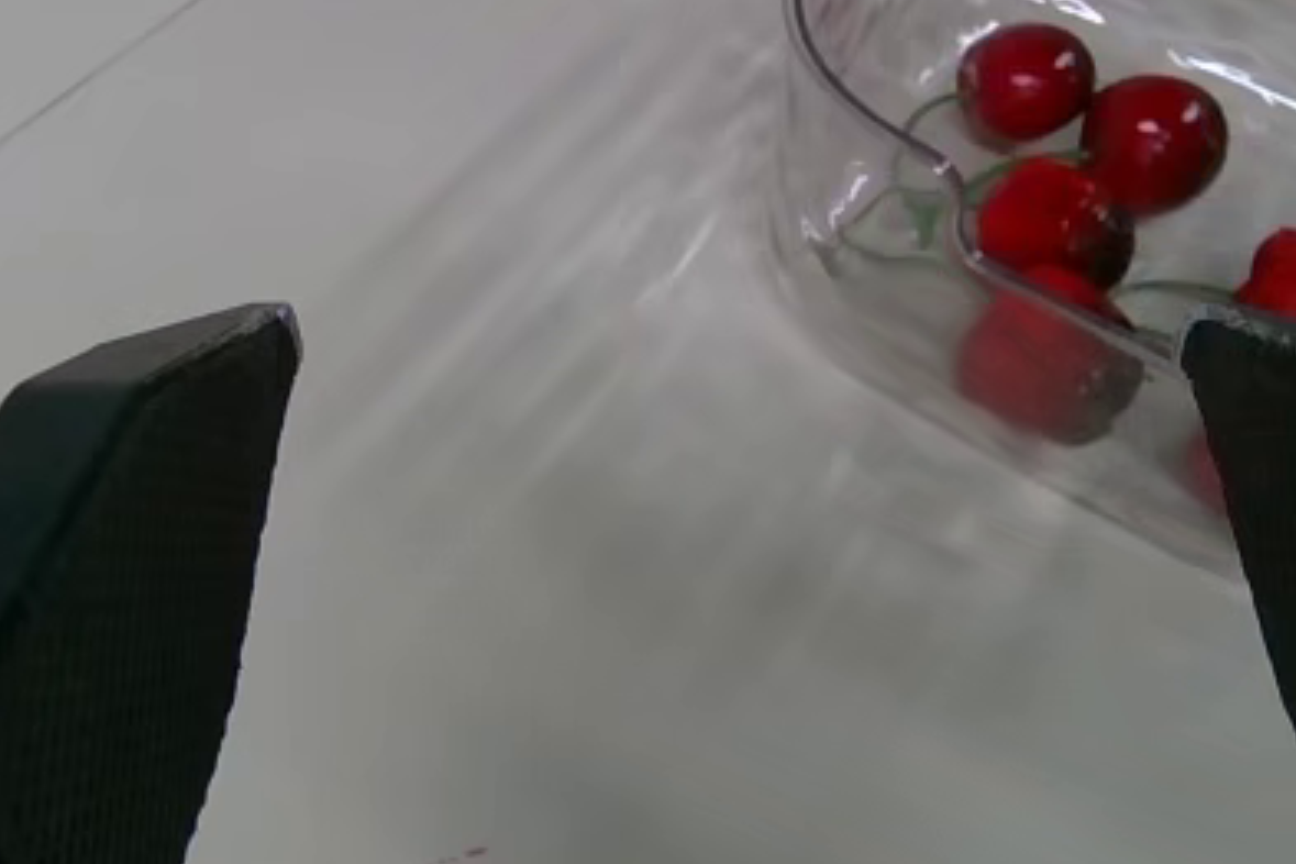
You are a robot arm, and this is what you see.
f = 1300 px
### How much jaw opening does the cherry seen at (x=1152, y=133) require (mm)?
30

